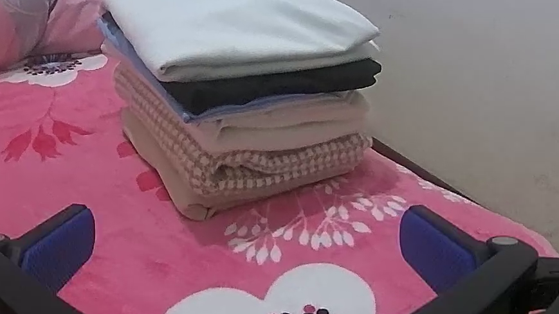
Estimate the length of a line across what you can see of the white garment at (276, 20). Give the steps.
Physical size ≈ 23.5 cm
Edges: (124, 35), (359, 13)
Apparent size = √((359 - 124)² + (35 - 13)²) = 236 px
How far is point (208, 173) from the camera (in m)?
0.455
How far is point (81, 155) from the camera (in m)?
0.600
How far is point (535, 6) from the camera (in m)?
1.014
